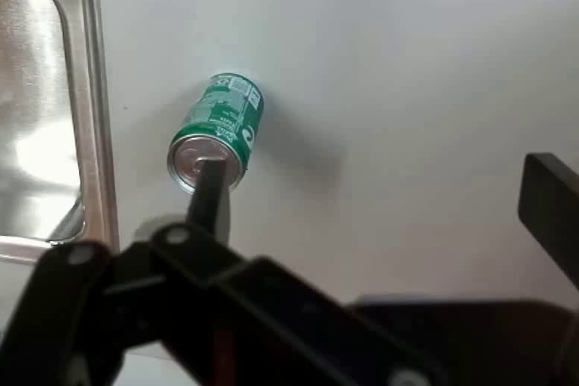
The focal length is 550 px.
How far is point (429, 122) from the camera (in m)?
0.460
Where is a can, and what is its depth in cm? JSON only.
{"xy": [217, 134], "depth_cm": 37.6}
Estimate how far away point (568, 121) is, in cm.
44.3
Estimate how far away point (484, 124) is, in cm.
45.4
